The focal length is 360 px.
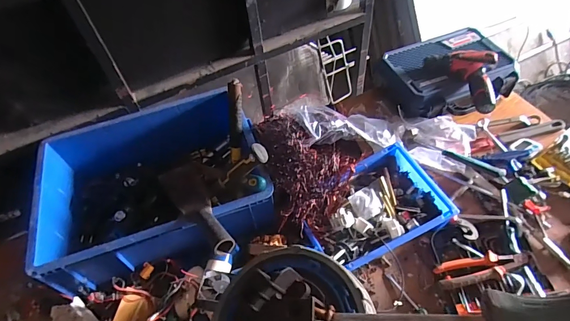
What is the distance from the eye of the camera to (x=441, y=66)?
1.009 meters

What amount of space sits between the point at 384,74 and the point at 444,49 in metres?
0.192

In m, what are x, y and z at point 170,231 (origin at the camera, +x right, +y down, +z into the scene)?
(-0.224, 0.138, 0.700)

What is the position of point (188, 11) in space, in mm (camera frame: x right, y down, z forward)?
(-250, -387, 928)

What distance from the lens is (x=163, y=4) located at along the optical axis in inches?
34.53

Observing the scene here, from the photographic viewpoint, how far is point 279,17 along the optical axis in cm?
105.8

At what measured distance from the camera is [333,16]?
109.1 centimetres

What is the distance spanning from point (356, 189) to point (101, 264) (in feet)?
1.913

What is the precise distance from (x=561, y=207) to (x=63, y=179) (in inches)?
47.48

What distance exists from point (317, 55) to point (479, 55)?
613 mm

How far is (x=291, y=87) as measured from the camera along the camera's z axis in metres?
1.461

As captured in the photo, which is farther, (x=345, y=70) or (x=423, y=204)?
(x=345, y=70)

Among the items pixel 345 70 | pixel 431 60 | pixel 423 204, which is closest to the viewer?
pixel 423 204

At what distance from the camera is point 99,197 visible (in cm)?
90.8

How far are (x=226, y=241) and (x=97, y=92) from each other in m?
0.560

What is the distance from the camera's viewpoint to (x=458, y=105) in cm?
99.8

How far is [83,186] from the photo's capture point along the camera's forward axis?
89.3cm

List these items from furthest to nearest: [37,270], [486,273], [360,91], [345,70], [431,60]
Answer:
1. [345,70]
2. [360,91]
3. [431,60]
4. [486,273]
5. [37,270]

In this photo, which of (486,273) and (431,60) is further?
(431,60)

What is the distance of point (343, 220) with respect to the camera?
2.523ft

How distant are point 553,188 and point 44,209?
1171mm

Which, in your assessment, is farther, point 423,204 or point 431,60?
point 431,60

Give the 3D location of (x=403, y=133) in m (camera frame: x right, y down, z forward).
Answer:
(0.326, -0.074, 0.985)
